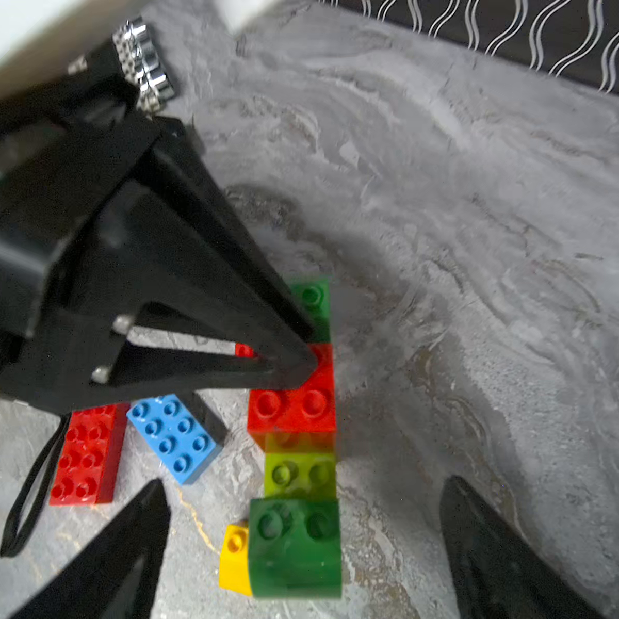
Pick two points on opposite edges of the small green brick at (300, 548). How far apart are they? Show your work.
Physical size ≈ 3.0 cm
Edges: (249, 548), (340, 548)
Apparent size = 340 - 249 = 91 px
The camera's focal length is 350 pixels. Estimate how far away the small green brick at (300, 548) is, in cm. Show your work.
Distance = focal length · physical size / apparent size = 350 · 3.0 / 91 = 11.5 cm
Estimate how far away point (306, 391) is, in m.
0.125
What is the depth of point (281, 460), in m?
0.139
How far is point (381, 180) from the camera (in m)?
0.350
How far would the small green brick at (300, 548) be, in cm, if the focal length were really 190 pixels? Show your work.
Distance = focal length · physical size / apparent size = 190 · 3.0 / 91 = 6.3 cm
